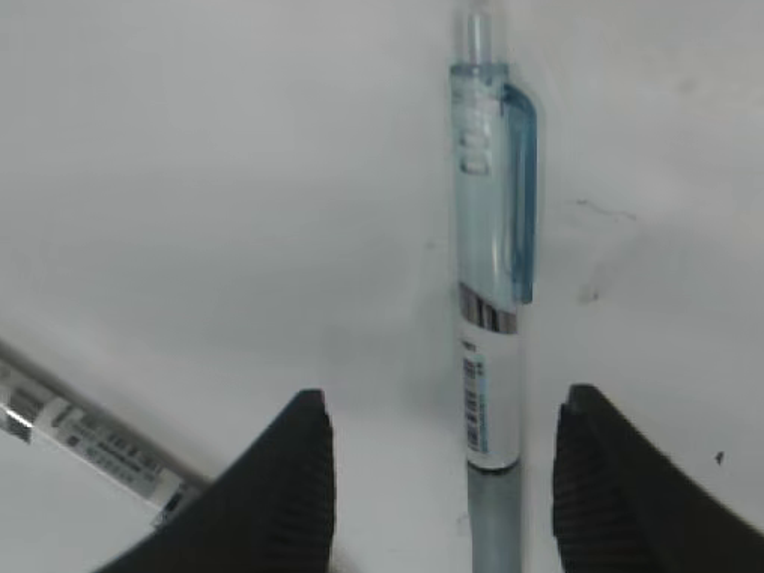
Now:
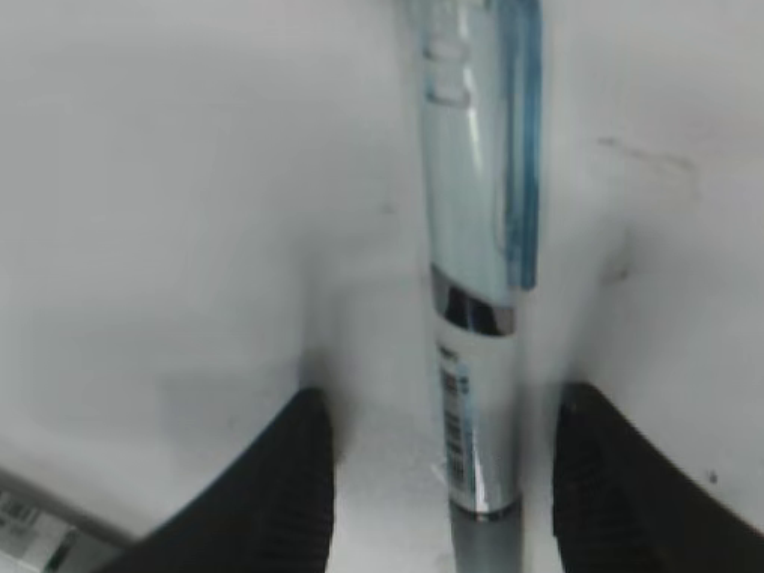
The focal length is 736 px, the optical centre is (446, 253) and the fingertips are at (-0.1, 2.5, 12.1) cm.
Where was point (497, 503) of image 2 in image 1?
[502, 461]
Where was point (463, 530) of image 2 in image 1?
[476, 484]
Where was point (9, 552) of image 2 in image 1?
[141, 493]
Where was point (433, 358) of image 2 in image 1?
[458, 348]
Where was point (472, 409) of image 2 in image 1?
[486, 387]
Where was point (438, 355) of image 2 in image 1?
[461, 346]
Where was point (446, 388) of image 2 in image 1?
[466, 371]
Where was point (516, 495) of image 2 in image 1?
[517, 456]
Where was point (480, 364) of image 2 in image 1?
[492, 353]
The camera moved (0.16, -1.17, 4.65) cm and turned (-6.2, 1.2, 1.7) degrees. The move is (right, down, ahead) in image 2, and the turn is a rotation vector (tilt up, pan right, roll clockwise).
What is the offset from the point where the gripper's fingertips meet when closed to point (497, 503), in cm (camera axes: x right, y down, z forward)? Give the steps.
Match in image 1: (502, 461)
Lens distortion: small
Without the rotation = (502, 461) rotated by (6.2, -1.2, -1.7) degrees = (490, 376)
Parallax in y = 376 - 503 = -127 px
Pixels from centre = 376 - 253 = 123 px
Depth = (focal length * move down - pixels from centre * move ahead) / parallax = (736 * (-1.17) - 123 * 4.65) / (-127) = (-861.12 - 571.95) / (-127) = -1433.07 / (-127) = 11.3 cm
Right of the camera = (x - centre x) * depth / focal length = (497 - 446) * 11.3 / 736 = 0.8 cm
Down from the camera = (y - centre y) * depth / focal length = (503 - 253) * 11.3 / 736 = 3.8 cm
From the fingertips = (right, down, depth) - fingertips = (0.8, 3.8, 11.3) - (-0.1, 2.5, 12.1) = (0.9, 1.3, -0.8) cm
Is that point where the fingertips would close? yes
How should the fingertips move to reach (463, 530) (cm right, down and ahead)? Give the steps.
Match in image 1: (476, 484)
Lens distortion: small
Without the rotation = (476, 484) rotated by (6.2, -1.2, -1.7) degrees = (465, 398)
Parallax in y = 398 - 530 = -132 px
Pixels from centre = 398 - 253 = 145 px
Depth = (focal length * move down - pixels from centre * move ahead) / parallax = (736 * (-1.17) - 145 * 4.65) / (-132) = (-861.12 - 674.25) / (-132) = -1535.37 / (-132) = 11.6 cm
Right of the camera = (x - centre x) * depth / focal length = (463 - 446) * 11.6 / 736 = 0.3 cm
Down from the camera = (y - centre y) * depth / focal length = (530 - 253) * 11.6 / 736 = 4.4 cm
From the fingertips = (right, down, depth) - fingertips = (0.3, 4.4, 11.6) - (-0.1, 2.5, 12.1) = (0.4, 1.9, -0.5) cm
Is that point where the fingertips would close? maybe
